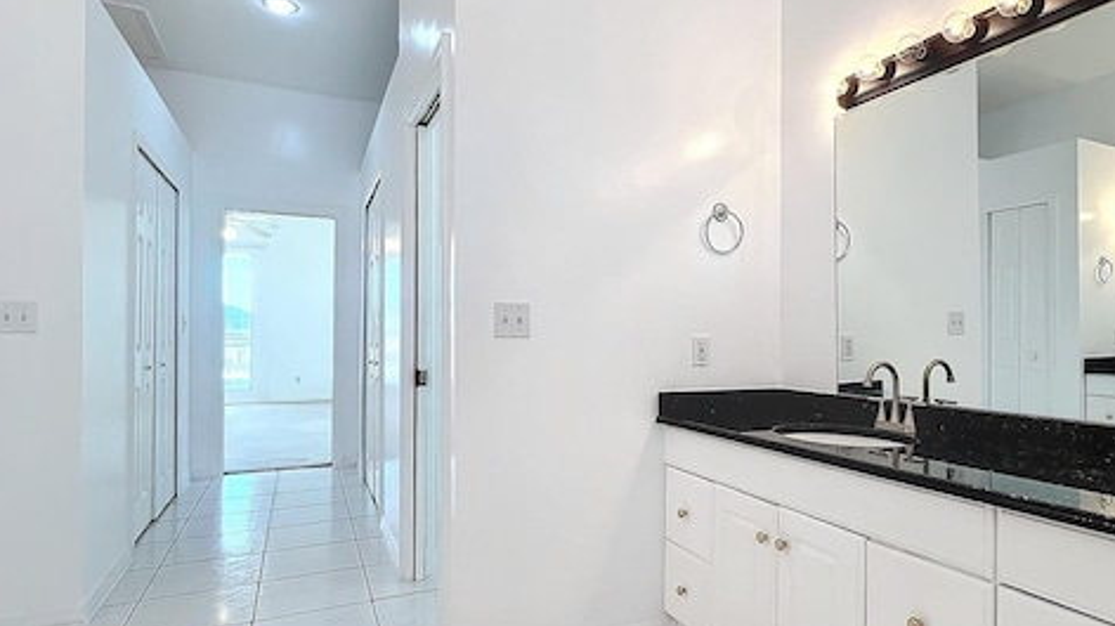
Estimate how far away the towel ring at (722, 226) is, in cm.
251.7
